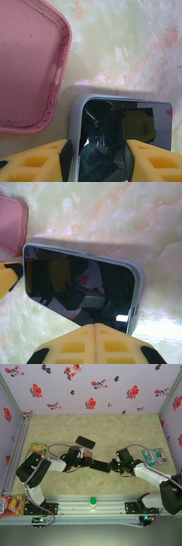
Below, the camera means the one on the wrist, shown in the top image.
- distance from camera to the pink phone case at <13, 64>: 0.080 meters.
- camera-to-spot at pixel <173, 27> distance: 0.271 meters.
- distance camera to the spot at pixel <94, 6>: 0.128 meters.
